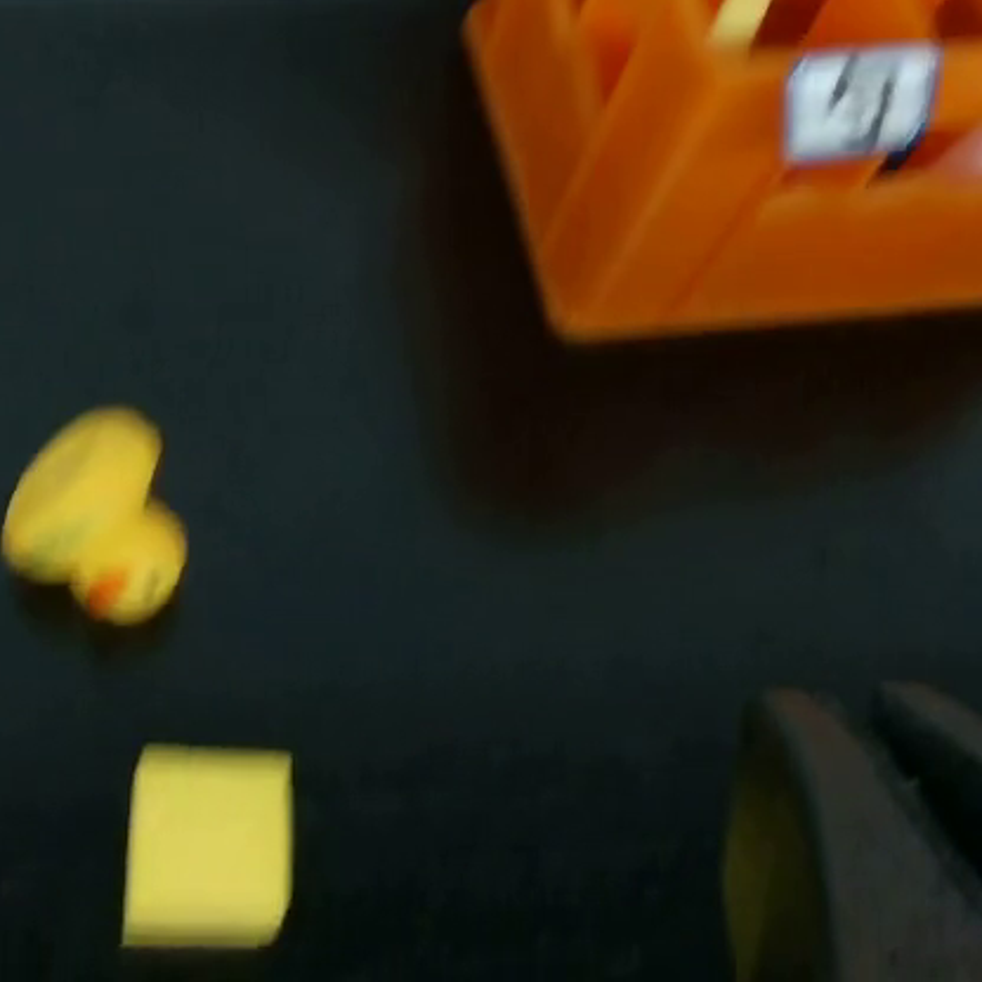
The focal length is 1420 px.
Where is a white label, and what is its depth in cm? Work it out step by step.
Position in the image: (855, 102)
Edges: (862, 50), (862, 156)
Apparent size = 156 - 50 = 106 px
True size ≈ 2.7 cm
Depth = focal length · true size / apparent size = 1420 · 2.7 / 106 = 36.2 cm
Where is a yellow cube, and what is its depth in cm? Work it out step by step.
Position in the image: (211, 810)
Edges: (130, 844), (288, 853)
Apparent size = √((288 - 130)² + (853 - 844)²) = 158 px
True size ≈ 3.7 cm
Depth = focal length · true size / apparent size = 1420 · 3.7 / 158 = 33.3 cm
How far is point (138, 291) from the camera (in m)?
0.455
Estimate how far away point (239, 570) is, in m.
0.411
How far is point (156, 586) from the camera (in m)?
0.382
